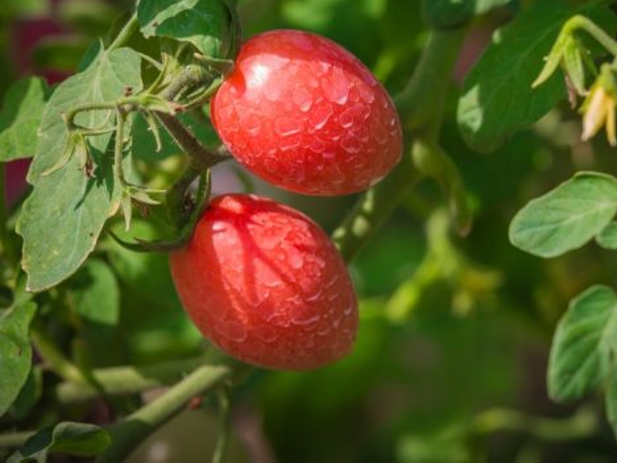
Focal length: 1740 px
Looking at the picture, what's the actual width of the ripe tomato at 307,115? 3.4 cm.
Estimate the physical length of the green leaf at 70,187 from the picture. 5.5 cm.
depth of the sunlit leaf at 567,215 38.6 cm.
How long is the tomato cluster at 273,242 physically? 7.8 cm.
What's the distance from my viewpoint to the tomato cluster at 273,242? 41.1 cm.
